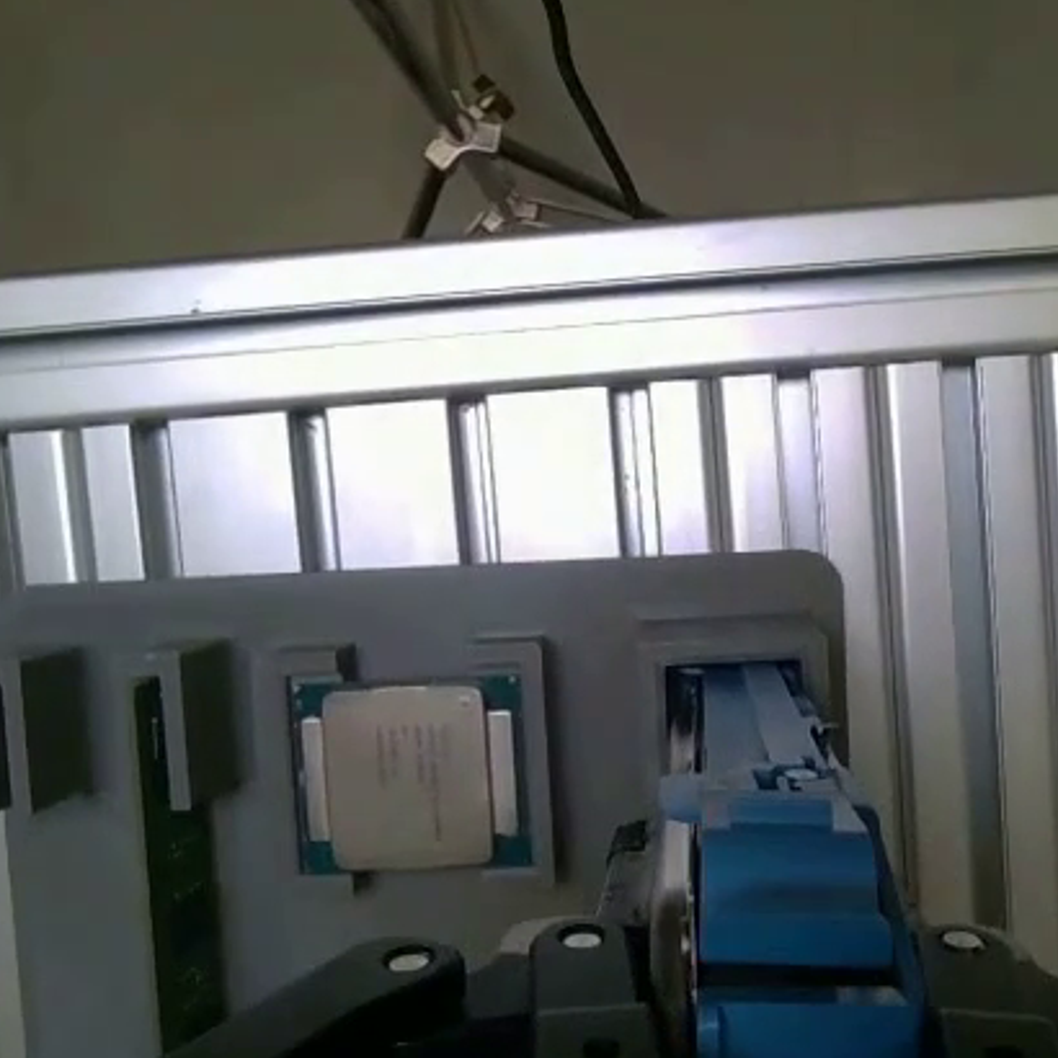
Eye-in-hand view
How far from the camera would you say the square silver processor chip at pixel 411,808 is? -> Roughly 23.0cm from the viewpoint.
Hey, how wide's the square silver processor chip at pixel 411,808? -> That'd be about 3.7cm.
